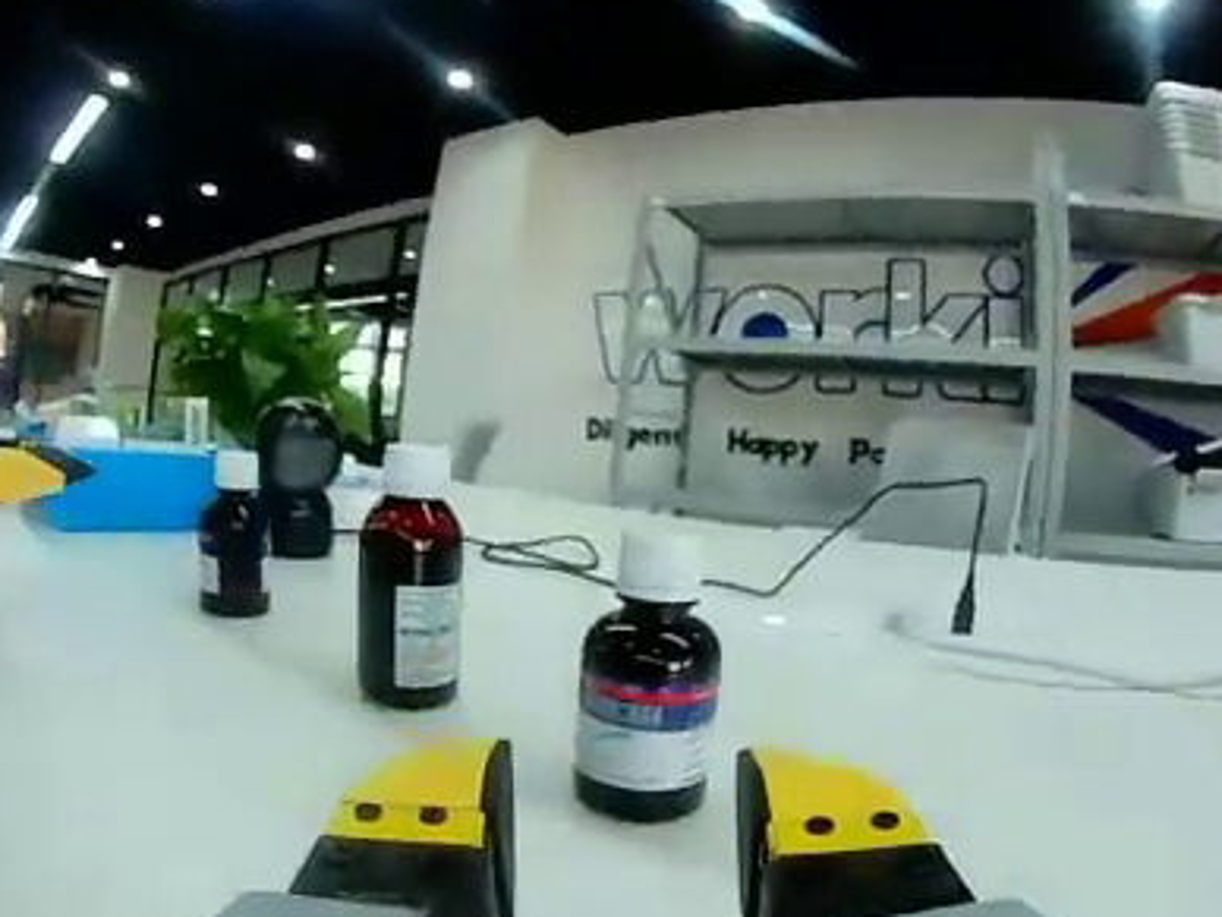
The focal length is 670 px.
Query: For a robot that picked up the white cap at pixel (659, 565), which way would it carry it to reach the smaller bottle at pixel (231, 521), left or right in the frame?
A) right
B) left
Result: B
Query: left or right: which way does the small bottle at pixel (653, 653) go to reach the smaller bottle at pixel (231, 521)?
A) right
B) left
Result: B
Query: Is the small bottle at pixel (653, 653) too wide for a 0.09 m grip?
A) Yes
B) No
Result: B
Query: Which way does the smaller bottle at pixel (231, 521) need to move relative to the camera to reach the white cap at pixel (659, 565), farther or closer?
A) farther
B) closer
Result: B
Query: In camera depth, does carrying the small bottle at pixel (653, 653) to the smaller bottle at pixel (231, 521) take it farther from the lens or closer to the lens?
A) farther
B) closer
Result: A
